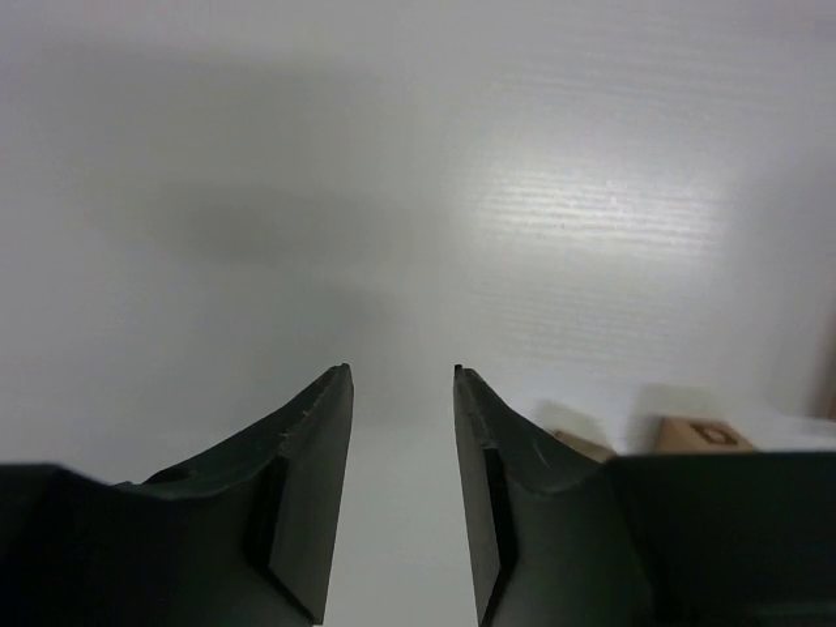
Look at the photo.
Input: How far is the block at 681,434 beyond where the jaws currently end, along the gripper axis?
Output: 1.6 centimetres
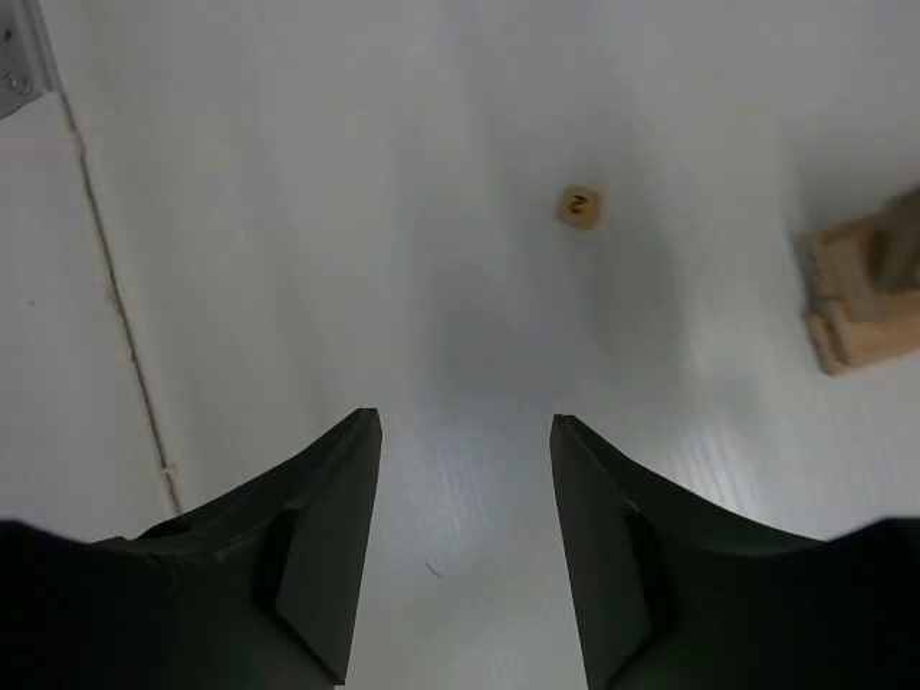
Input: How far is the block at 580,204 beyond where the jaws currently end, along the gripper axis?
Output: 13.0 centimetres
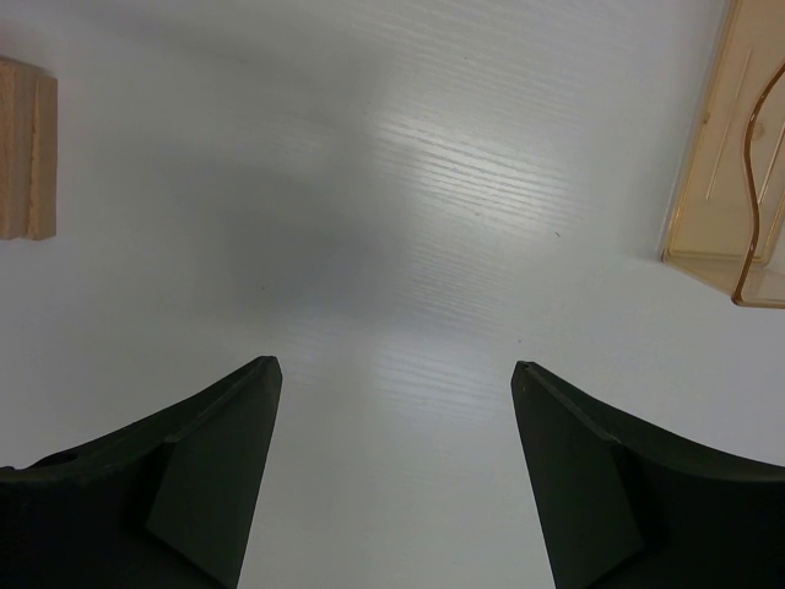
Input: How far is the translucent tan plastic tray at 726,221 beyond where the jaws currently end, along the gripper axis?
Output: 13.0 centimetres
